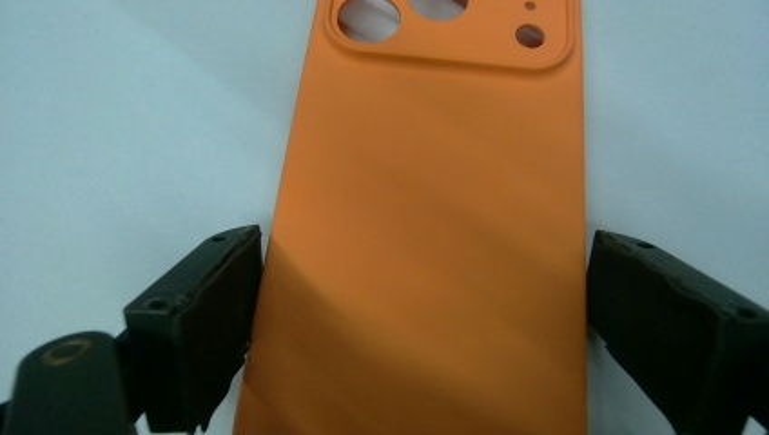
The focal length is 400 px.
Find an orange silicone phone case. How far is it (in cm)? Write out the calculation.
Location: (419, 321)
Edge pixels: (274, 217), (583, 217)
Size in the image = 583 - 274 = 309 px
Physical size ≈ 6.5 cm
Depth = focal length × physical size / size in the image = 400 × 6.5 / 309 = 8.4 cm
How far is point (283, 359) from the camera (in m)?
0.076
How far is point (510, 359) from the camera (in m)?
0.075
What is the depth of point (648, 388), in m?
0.071
